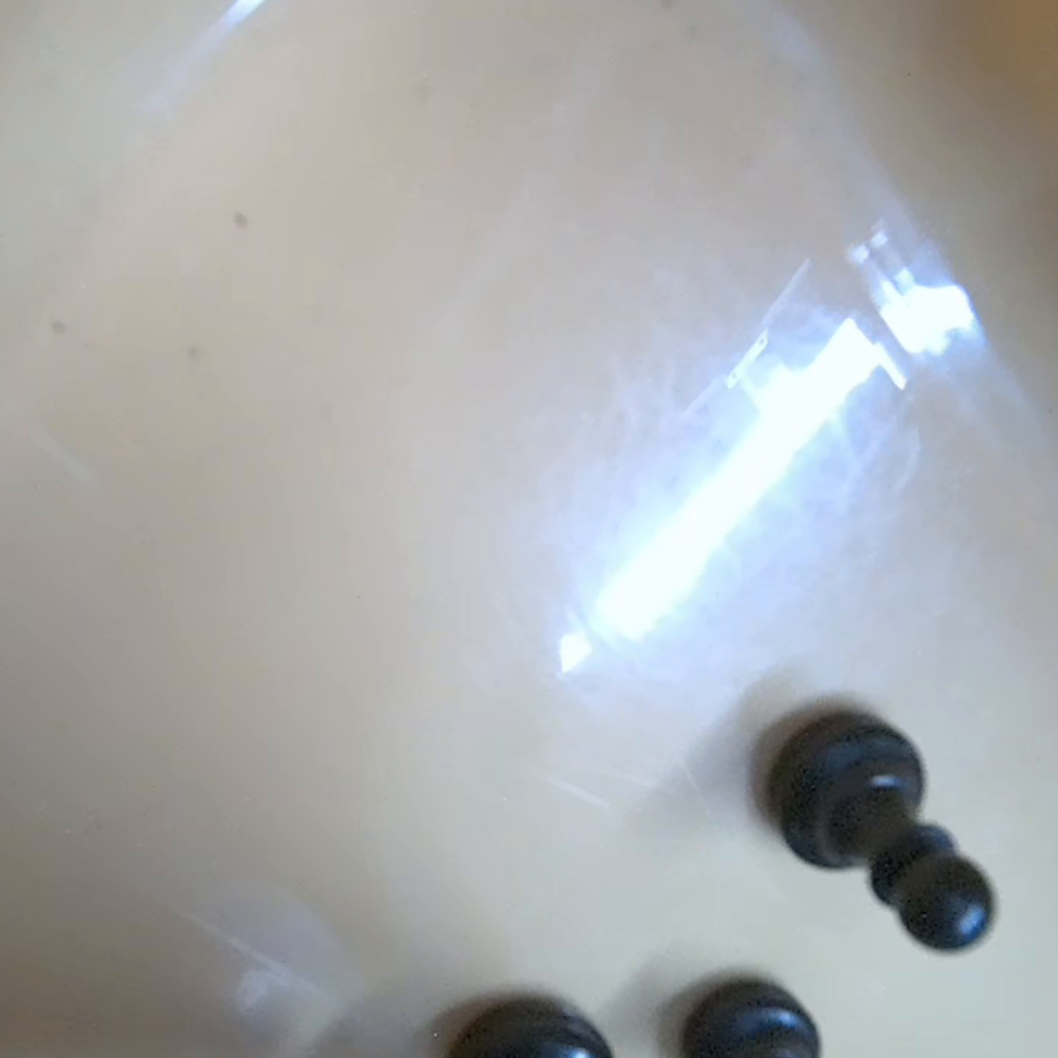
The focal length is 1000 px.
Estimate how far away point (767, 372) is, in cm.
8.6
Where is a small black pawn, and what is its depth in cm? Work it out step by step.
Location: (838, 789)
Opposite edges: (810, 722), (936, 949)
Apparent size = √((936 − 810)² + (949 − 722)²) = 260 px
Physical size ≈ 2.3 cm
Distance = focal length × physical size ÷ apparent size = 1000 × 2.3 ÷ 260 = 8.8 cm
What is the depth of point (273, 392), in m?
0.081
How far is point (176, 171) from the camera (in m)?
0.073
